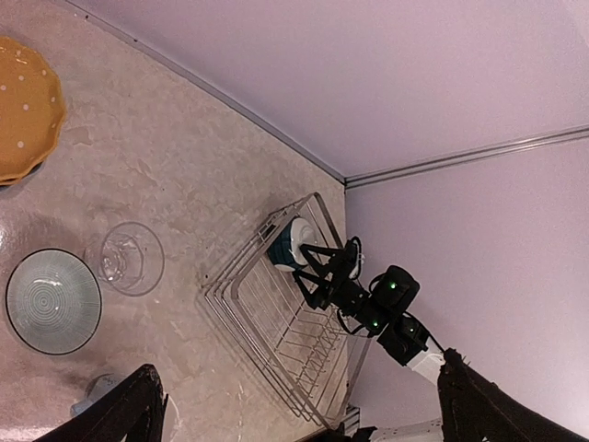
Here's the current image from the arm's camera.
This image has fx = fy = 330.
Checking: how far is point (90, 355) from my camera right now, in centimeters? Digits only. 33.1
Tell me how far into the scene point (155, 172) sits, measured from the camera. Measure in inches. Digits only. 18.4
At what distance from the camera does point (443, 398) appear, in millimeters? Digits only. 89
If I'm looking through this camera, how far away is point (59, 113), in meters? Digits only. 0.303
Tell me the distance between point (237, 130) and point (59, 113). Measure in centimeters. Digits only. 38.0
